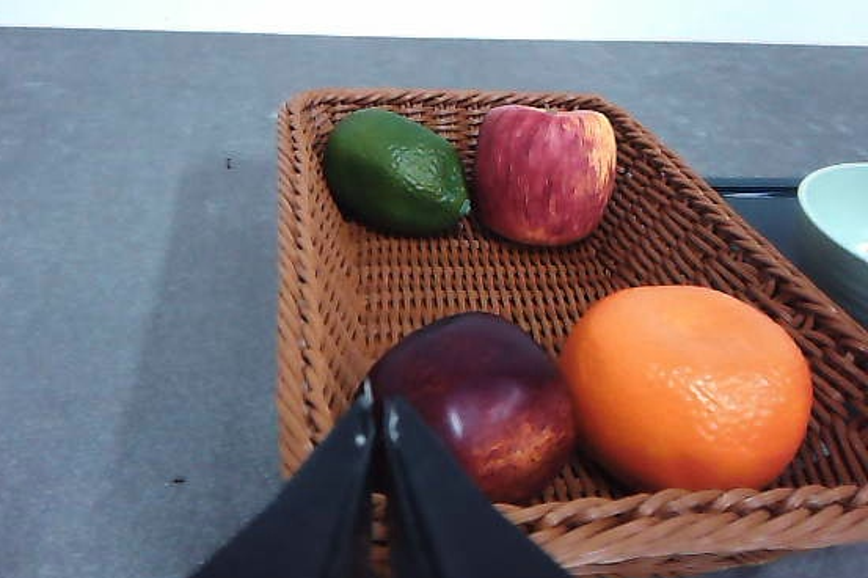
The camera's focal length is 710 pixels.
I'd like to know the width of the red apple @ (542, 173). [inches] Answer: 2.6 in wide.
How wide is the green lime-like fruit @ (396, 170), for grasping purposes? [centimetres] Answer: I'd say 7.9 cm.
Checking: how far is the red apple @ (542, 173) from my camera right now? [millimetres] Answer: 335 mm from the camera.
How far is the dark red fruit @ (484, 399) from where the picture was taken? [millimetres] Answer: 200 mm, roughly.
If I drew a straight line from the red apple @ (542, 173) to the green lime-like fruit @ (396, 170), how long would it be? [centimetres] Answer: Around 7.0 cm.
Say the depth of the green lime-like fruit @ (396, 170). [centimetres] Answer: Estimated at 34.8 cm.
